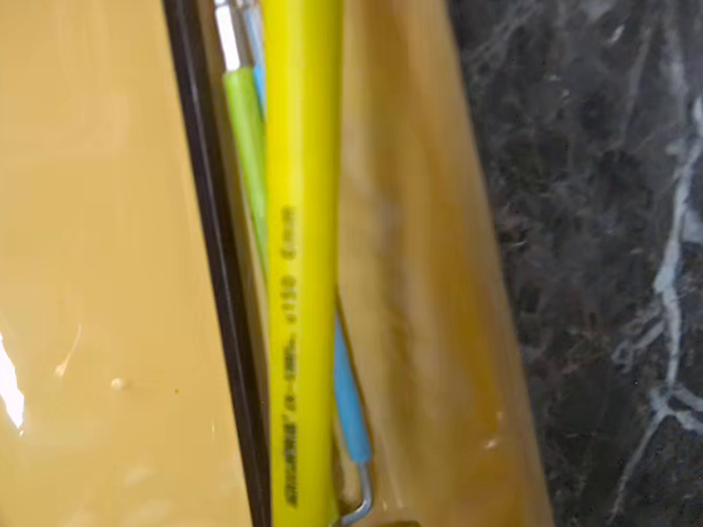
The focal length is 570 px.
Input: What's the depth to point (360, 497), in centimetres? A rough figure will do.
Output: Approx. 17 cm.
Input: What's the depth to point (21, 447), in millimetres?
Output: Approx. 143 mm.
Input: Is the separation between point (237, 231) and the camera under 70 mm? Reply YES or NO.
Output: NO.
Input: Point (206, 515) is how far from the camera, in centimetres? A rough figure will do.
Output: Approx. 16 cm.
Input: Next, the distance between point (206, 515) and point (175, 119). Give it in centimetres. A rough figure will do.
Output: Approx. 11 cm.
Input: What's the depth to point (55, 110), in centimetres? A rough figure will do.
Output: Approx. 13 cm.
